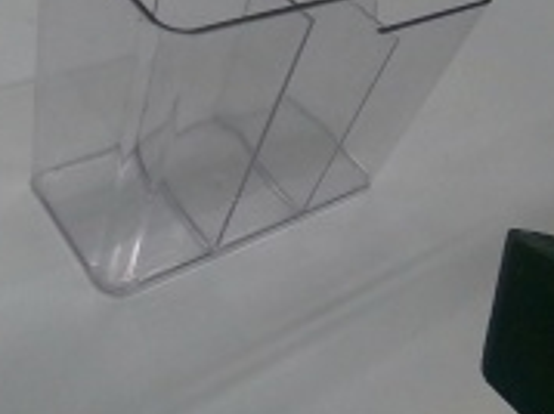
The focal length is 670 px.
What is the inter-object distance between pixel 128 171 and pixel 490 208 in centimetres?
17.8

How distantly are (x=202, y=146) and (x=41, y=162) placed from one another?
0.071 meters

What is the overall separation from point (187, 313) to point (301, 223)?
6.4 centimetres

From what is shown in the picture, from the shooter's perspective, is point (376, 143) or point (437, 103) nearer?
point (376, 143)

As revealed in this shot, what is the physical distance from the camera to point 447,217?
0.935ft

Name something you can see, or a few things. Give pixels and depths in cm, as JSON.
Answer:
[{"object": "box", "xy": [252, 84], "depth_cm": 16.8}]

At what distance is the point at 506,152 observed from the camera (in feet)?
1.075

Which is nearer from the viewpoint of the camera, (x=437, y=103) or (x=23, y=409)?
(x=23, y=409)

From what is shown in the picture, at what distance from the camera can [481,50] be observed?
38.3 cm

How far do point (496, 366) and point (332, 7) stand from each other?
0.096 metres

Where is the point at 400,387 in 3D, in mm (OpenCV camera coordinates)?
(39, 59, 223)

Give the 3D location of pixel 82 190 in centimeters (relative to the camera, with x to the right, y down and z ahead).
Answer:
(-5.8, -0.5, 19.5)

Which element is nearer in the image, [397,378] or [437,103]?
[397,378]

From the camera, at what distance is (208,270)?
0.750 ft

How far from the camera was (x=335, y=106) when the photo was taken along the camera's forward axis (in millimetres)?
207

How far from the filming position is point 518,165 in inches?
12.79

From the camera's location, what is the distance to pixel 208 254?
0.762ft

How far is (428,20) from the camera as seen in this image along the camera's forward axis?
205 millimetres
